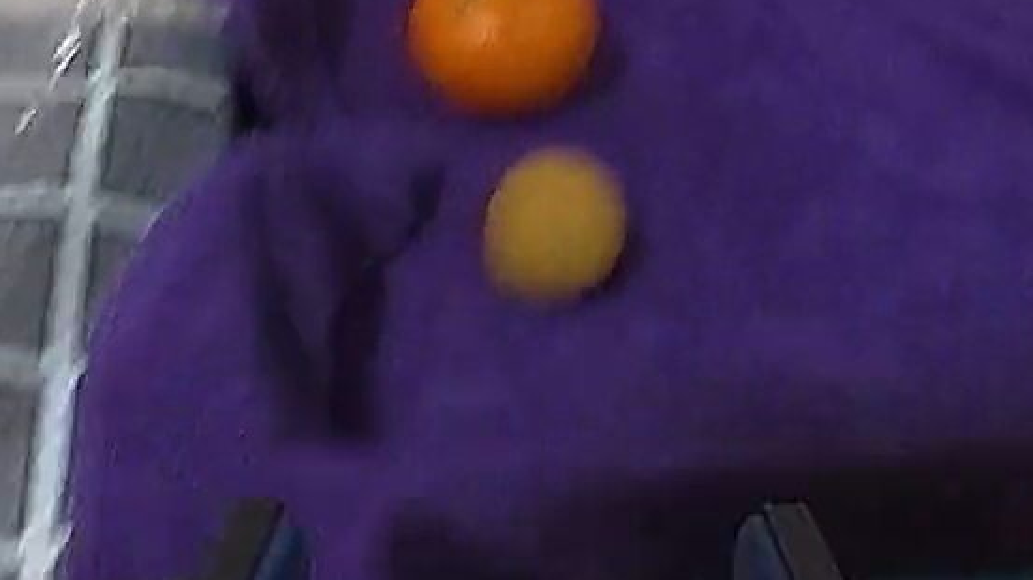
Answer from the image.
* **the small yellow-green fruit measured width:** 2.7 cm
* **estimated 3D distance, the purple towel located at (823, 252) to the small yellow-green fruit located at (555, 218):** 6.8 cm
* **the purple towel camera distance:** 24.7 cm
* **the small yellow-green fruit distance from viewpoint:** 21.4 cm
